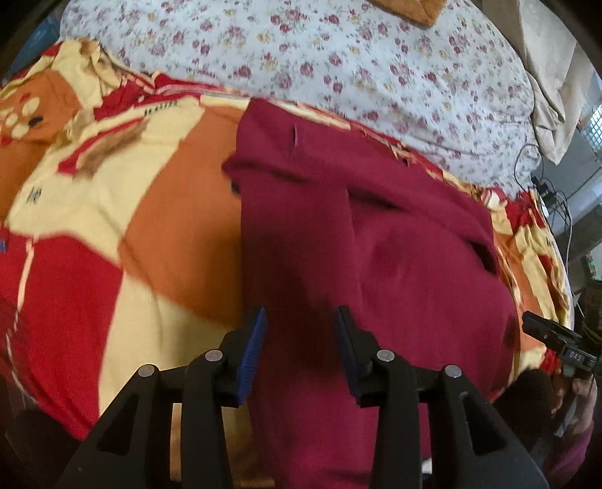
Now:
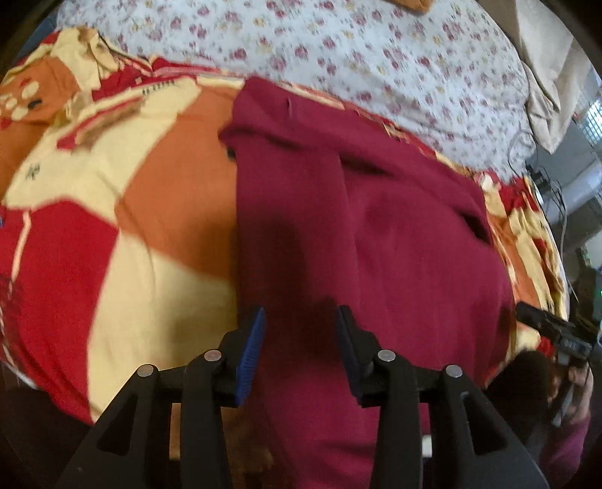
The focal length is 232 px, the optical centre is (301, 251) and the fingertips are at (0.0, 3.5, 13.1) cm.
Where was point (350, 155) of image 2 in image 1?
[357, 188]
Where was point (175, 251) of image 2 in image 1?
[181, 294]
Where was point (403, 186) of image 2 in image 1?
[410, 218]
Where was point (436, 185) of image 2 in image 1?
[444, 213]
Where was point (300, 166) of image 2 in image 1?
[307, 204]
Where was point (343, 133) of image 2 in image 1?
[350, 164]
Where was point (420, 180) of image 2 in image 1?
[428, 210]
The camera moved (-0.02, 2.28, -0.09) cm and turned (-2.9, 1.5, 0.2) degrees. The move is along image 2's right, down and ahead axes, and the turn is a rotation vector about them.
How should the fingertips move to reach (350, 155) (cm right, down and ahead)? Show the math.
Match in image 1: (357, 188)
Lens distortion: too large to triangulate
Depth by eye: about 20.7 cm
Right of the camera: about 4.8 cm
Down from the camera: about -9.3 cm
From the fingertips = (right, down, depth) - fingertips = (4.8, -9.3, 20.7) - (0.0, 3.5, 13.1) = (4.8, -12.8, 7.6) cm
If I closed now, would that point be between the fingertips? no
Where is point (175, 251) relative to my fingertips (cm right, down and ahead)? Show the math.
Match in image 1: (181, 294)
Lens distortion: too large to triangulate
Depth by eye: about 14.0 cm
Right of the camera: about -8.5 cm
Down from the camera: about 0.0 cm
From the fingertips = (right, down, depth) - fingertips = (-8.5, 0.0, 14.0) - (0.0, 3.5, 13.1) = (-8.5, -3.5, 0.9) cm
If I closed now, would that point be between the fingertips? no
